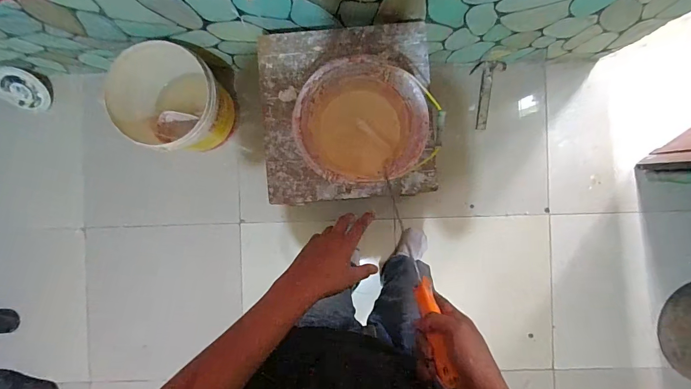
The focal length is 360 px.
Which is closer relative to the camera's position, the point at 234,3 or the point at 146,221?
the point at 234,3

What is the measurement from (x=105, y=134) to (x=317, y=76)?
1.110 metres

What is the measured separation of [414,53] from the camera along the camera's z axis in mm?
913

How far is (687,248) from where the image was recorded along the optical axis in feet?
4.526

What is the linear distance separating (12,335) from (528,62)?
2.253 m

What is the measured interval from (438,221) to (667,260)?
92.2 centimetres

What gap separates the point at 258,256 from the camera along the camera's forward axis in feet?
4.755

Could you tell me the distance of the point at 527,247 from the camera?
1397 millimetres

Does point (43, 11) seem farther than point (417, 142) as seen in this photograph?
Yes

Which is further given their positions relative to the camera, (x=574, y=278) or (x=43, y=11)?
(x=574, y=278)

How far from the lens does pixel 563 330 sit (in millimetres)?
1539

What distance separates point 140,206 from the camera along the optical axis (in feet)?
4.844

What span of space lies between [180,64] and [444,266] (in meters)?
1.287

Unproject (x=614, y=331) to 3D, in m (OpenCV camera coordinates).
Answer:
(1.095, 0.555, 1.472)

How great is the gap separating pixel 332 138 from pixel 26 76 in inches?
48.13

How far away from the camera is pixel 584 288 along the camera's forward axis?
4.913ft

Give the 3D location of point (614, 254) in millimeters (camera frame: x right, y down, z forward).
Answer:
(1074, 238, 1434)

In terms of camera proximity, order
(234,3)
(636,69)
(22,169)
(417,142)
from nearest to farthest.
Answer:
(417,142), (234,3), (636,69), (22,169)

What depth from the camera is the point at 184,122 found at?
1.293m

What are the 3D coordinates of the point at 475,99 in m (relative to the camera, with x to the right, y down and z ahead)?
(0.488, -0.358, 1.330)

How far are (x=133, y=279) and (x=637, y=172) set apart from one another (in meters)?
2.060

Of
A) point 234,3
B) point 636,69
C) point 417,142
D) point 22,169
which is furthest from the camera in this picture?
point 22,169

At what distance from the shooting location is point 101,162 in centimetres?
144.0
